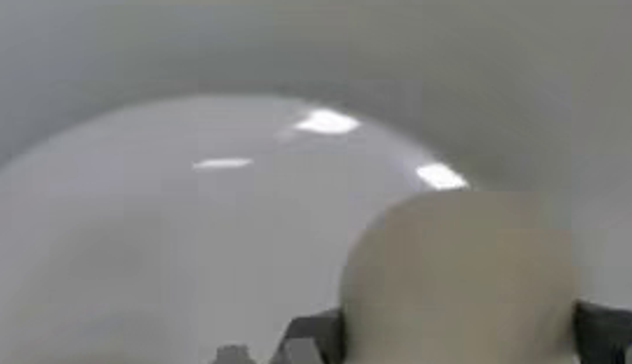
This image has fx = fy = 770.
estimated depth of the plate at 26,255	0.337 m
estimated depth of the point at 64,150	0.324 m
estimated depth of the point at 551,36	0.381 m
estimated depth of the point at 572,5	0.382 m
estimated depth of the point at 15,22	0.349 m
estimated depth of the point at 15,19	0.349 m
